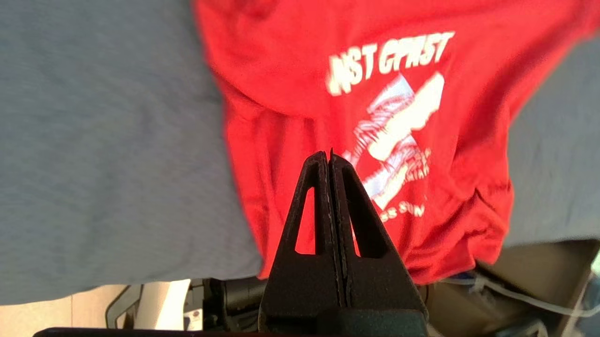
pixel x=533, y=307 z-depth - 40.7in
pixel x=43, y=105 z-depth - 5.9in
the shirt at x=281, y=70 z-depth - 8.0in
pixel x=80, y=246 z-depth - 7.2in
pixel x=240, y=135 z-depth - 8.4in
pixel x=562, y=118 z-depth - 17.9in
